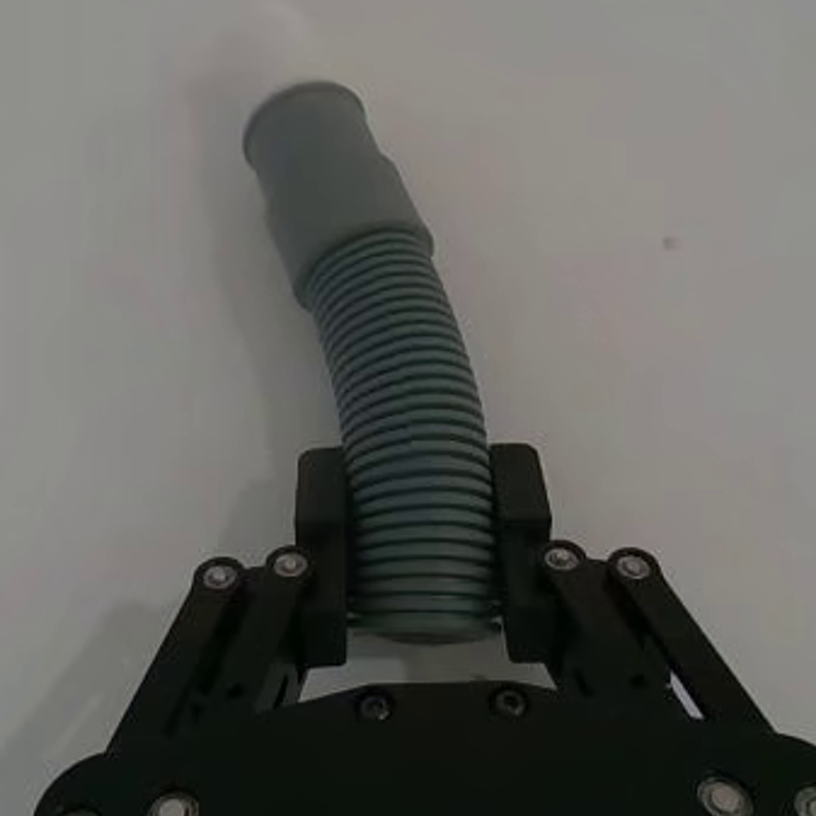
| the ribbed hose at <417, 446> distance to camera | 0.163 meters. |
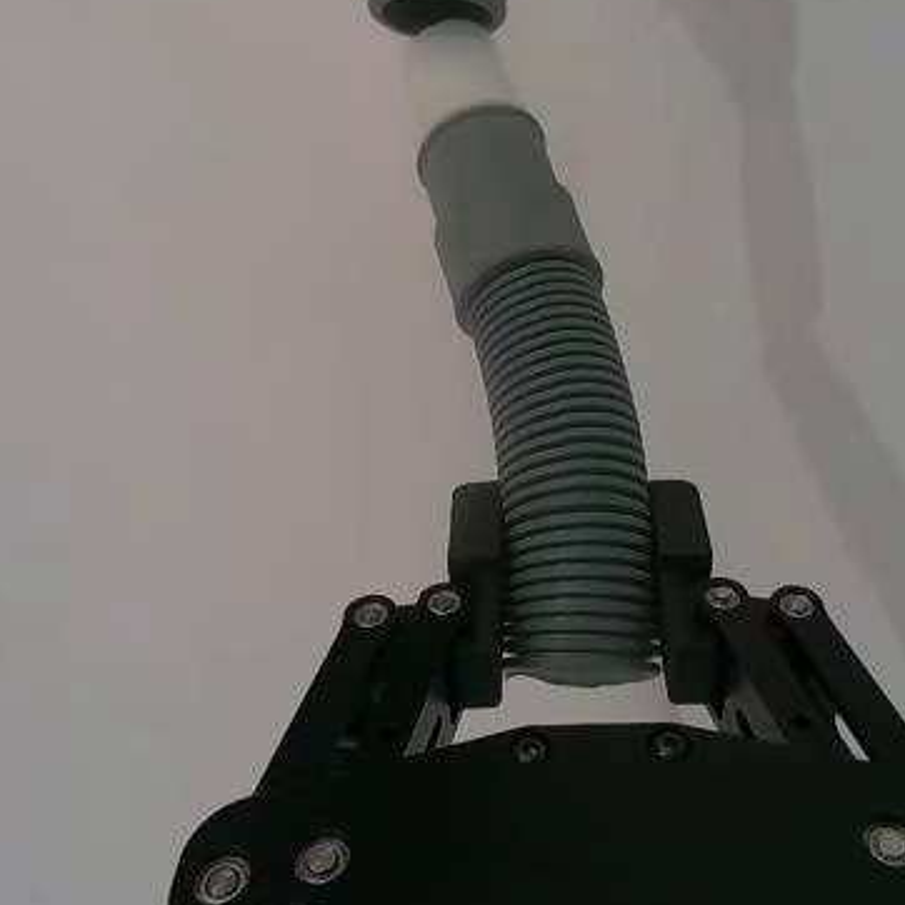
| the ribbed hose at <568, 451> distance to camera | 0.164 meters. |
